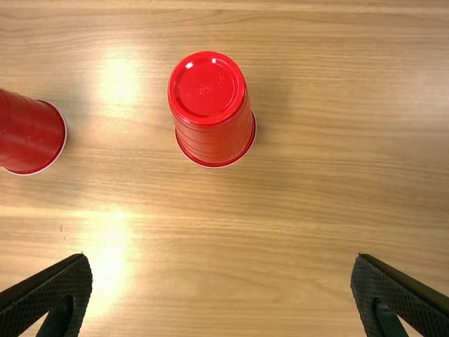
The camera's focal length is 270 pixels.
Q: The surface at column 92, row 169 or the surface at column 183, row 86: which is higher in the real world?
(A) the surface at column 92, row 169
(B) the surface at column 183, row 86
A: B
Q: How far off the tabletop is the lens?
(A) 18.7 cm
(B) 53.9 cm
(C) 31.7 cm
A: C
